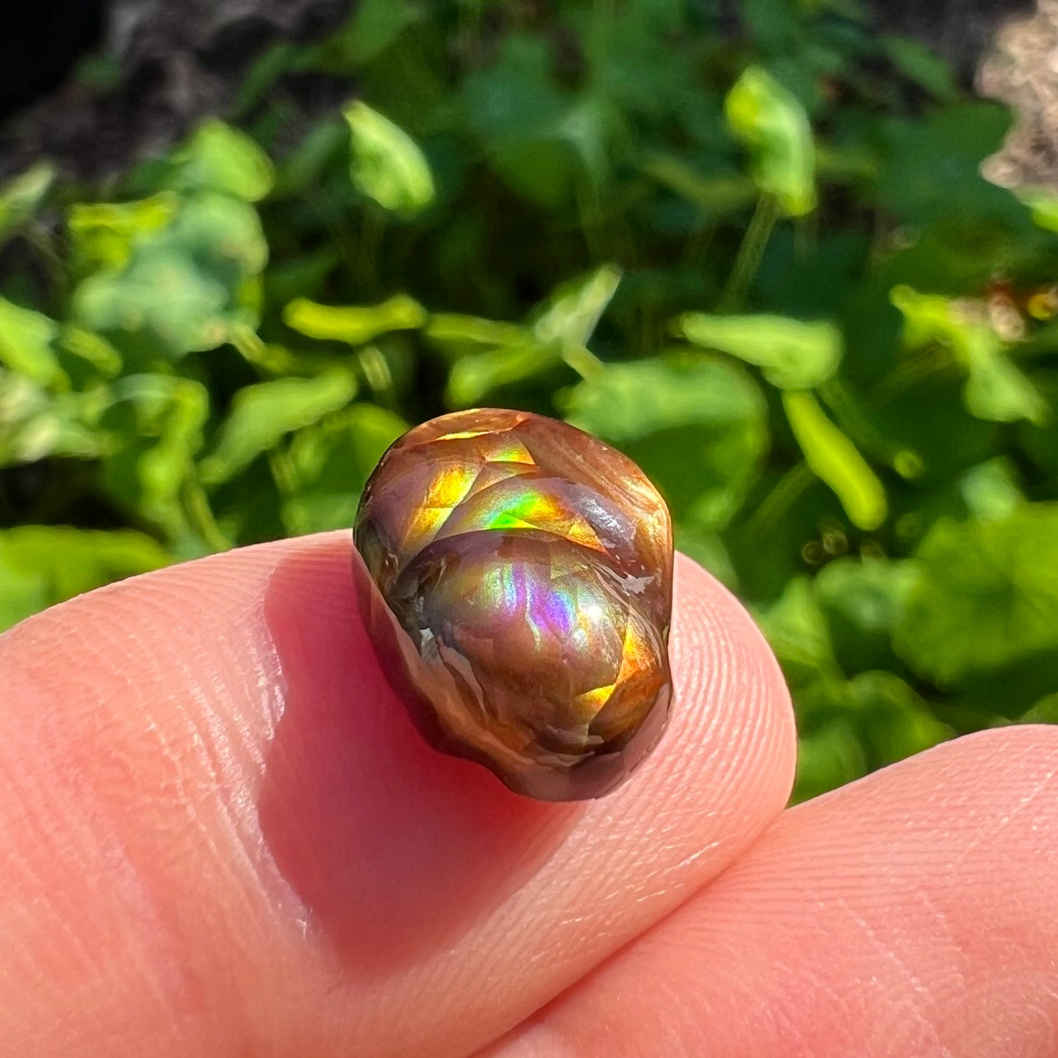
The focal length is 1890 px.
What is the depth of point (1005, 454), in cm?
34.1
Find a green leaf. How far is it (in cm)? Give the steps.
Position in the image: (682, 430)
Endpoints: (595, 374), (755, 478)
Apparent size = √((755 − 595)² + (478 − 374)²) = 191 px
Real size ≈ 3.2 cm
Distance from the camera = focal length × real size / apparent size = 1890 × 3.2 / 191 = 31.7 cm
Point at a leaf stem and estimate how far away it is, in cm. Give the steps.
Position in the image: (750, 253)
Endpoints: (727, 311), (772, 195)
Apparent size = √((772 − 727)² + (311 − 195)²) = 124 px
Real size ≈ 2.3 cm
Distance from the camera = focal length × real size / apparent size = 1890 × 2.3 / 124 = 35.1 cm
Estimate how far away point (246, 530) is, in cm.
33.0
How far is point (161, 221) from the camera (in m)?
0.333
